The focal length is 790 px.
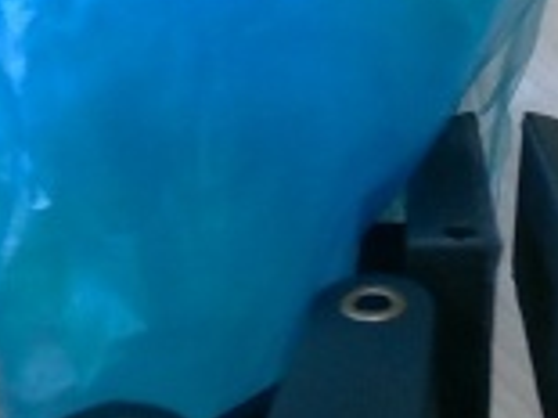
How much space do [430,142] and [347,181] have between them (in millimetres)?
13

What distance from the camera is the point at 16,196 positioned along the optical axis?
0.081 meters

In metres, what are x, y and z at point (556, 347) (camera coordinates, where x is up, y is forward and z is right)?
(-0.014, 0.079, 0.029)

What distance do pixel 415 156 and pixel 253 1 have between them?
26 mm

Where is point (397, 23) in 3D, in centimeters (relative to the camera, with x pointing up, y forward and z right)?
(2.0, 8.3, 1.3)

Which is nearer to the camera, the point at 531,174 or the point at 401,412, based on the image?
the point at 401,412

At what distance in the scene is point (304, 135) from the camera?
0.082 m

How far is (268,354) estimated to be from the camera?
0.288ft

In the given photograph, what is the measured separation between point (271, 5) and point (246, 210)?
0.069ft

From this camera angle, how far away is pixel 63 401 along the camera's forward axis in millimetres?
87

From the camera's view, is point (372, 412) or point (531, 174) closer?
point (372, 412)

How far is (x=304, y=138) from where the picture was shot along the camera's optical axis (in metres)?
0.082

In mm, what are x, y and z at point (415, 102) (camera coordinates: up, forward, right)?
(12, 86, 16)

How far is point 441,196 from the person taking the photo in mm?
84

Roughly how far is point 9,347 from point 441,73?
0.175 feet

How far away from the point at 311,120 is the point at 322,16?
0.43 inches

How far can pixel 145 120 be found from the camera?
80mm

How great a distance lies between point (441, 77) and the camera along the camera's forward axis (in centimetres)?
8.7

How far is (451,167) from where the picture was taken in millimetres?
90
